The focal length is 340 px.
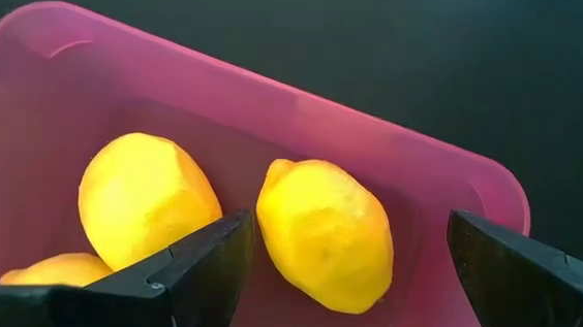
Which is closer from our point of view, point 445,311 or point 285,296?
point 445,311

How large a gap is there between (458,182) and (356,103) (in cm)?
7.6

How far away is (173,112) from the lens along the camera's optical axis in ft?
0.589

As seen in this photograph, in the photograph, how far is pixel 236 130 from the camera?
0.586ft

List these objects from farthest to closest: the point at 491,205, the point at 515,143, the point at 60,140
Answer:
the point at 515,143
the point at 60,140
the point at 491,205

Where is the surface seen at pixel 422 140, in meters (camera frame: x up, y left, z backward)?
(0.008, -0.045, -0.112)

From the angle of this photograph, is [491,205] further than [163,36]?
No

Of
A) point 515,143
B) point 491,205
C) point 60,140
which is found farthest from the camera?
point 515,143

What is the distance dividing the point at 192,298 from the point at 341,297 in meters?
0.073

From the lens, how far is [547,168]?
186 mm

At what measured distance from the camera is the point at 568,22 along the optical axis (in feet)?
0.655

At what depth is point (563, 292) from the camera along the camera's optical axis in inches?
2.31

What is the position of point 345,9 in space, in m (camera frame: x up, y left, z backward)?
(0.091, -0.032, -0.196)

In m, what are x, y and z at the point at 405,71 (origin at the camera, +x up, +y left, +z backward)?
(0.054, -0.067, -0.192)

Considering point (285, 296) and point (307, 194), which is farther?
point (285, 296)

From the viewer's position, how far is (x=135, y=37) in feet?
0.392

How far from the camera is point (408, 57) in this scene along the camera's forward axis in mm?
193

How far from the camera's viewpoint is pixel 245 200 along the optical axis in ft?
0.576

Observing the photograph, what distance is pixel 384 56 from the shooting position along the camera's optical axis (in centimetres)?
19.3

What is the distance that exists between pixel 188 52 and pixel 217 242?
0.069 m

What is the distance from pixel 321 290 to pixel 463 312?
0.058 m

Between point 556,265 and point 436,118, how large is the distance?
0.136 m

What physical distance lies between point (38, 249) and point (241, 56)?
0.447ft
